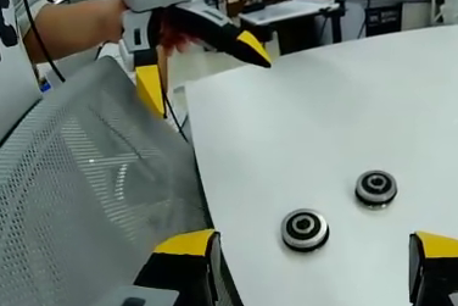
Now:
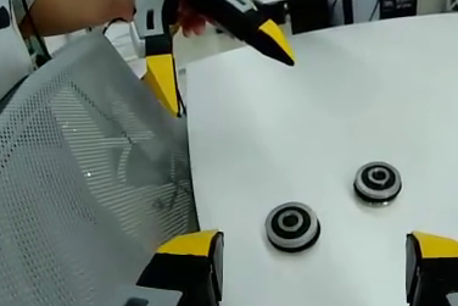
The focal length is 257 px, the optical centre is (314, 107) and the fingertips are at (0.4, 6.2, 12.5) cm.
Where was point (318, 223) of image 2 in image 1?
[327, 226]
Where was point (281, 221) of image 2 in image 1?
[295, 224]
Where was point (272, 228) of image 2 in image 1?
[287, 231]
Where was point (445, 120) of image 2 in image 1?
[433, 130]
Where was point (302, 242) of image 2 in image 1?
[314, 243]
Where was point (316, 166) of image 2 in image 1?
[318, 176]
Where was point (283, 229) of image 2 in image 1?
[297, 232]
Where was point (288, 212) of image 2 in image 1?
[301, 217]
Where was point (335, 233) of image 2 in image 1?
[340, 234]
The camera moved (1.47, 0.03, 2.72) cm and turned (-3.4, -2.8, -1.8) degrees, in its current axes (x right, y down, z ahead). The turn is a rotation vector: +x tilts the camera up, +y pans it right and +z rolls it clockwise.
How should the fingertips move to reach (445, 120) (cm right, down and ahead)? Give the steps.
Match in image 1: (433, 130)
Lens distortion: too large to triangulate
Depth by eye ≈ 31.2 cm
Right of the camera ≈ 17.4 cm
Down from the camera ≈ 1.6 cm
Offset = (right, down, depth) - fingertips = (17.4, 1.6, 31.2) - (0.4, 6.2, 12.5) = (17.0, -4.6, 18.7) cm
Is that point where the fingertips would close? no
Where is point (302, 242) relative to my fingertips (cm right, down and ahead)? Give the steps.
Match in image 1: (314, 243)
Lens distortion: significant, but it mostly cancels in the depth
Without the rotation = (314, 243) rotated by (3.4, 2.8, 1.8) degrees = (322, 224)
Shift in x = 322 - 302 = 20 px
Pixels from centre = 322 - 314 = 8 px
Depth = (focal length * move right - pixels from centre * move ahead) / shift = (257 * 1.47 - 8 * 2.72) / 20 = (377.79 - 21.76) / 20 = 356.03 / 20 = 17.8 cm
Right of the camera ≈ -0.9 cm
Down from the camera ≈ 10.3 cm
Offset = (right, down, depth) - fingertips = (-0.9, 10.3, 17.8) - (0.4, 6.2, 12.5) = (-1.3, 4.1, 5.3) cm
Is that point where the fingertips would close? no
